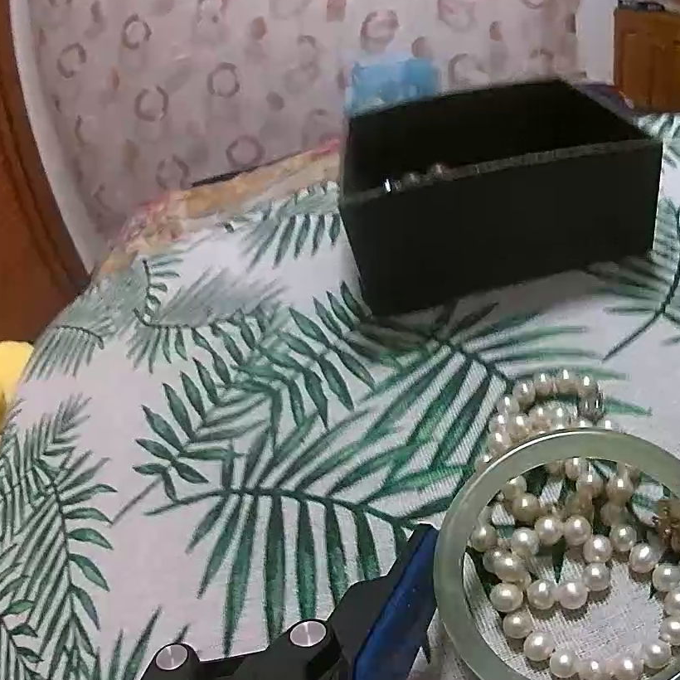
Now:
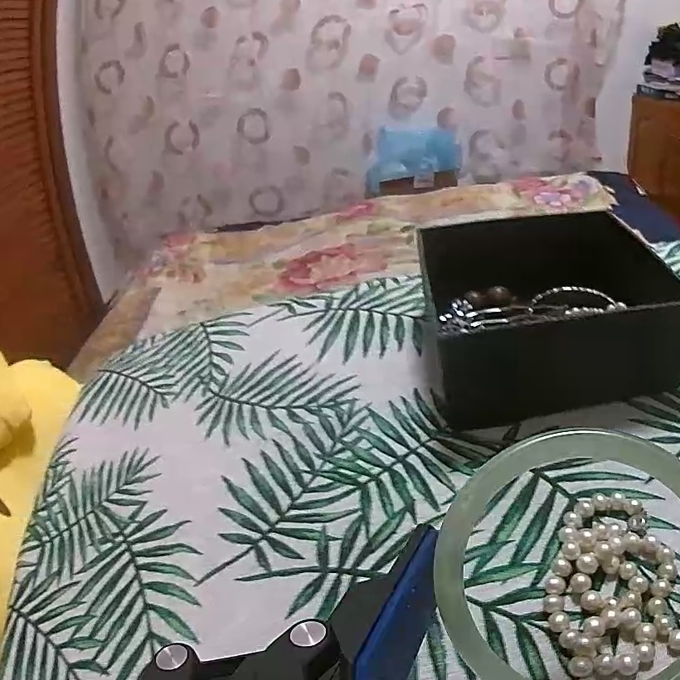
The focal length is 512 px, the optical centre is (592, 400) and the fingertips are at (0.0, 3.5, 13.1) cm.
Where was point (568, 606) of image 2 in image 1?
[497, 517]
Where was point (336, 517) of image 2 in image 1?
[243, 430]
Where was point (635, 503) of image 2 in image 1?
[588, 383]
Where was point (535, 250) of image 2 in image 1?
[481, 126]
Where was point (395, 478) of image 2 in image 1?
[310, 380]
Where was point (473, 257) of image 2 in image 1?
[409, 137]
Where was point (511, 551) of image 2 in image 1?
[432, 451]
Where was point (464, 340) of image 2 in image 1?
[381, 203]
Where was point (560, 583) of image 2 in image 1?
[490, 489]
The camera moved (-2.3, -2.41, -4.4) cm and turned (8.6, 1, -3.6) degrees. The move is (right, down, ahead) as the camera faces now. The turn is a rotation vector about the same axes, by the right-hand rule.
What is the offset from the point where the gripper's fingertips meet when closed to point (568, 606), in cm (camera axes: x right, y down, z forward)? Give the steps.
In image 1: (497, 517)
Lens distortion: small
Corrected for the turn = (497, 517) rotated by (-8.6, -1, 3.6) degrees = (473, 595)
Shift in x = 473 - 568 = -95 px
Pixels from centre = 473 - 592 = -119 px
Depth = (focal length * move right - pixels from centre * move ahead) / shift = (512 * (-2.3) - (-119) * (-4.4)) / (-95) = (-1177.6 - 523.6) / (-95) = -1701.2 / (-95) = 17.9 cm
Right of the camera ~ -0.9 cm
Down from the camera ~ 7.7 cm
Offset = (right, down, depth) - fingertips = (-0.9, 7.7, 17.9) - (0.0, 3.5, 13.1) = (-0.9, 4.2, 4.8) cm
Between the fingers? no
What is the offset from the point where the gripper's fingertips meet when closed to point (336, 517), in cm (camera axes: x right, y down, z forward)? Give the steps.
In image 1: (243, 430)
Lens distortion: too large to triangulate
Depth by eye ~ 19.8 cm
Right of the camera ~ -11.1 cm
Down from the camera ~ 5.1 cm
Offset = (right, down, depth) - fingertips = (-11.1, 5.1, 19.8) - (0.0, 3.5, 13.1) = (-11.1, 1.6, 6.7) cm
Between the fingers? no
